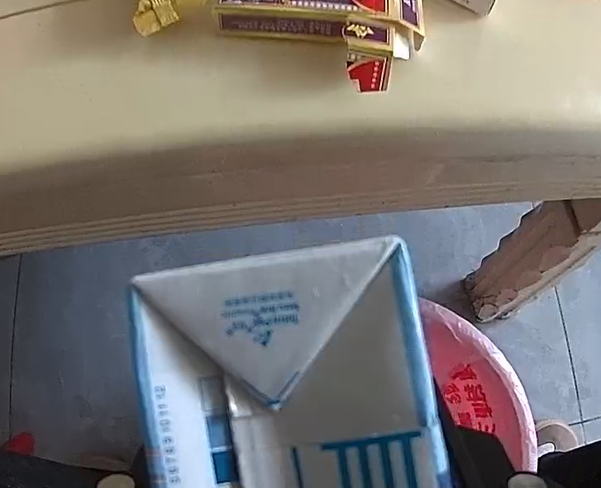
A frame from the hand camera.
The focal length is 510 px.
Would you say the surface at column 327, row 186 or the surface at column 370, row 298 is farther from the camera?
the surface at column 327, row 186
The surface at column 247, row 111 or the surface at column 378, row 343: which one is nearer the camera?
the surface at column 378, row 343
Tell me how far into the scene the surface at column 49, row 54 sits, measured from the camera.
roughly 0.236 m
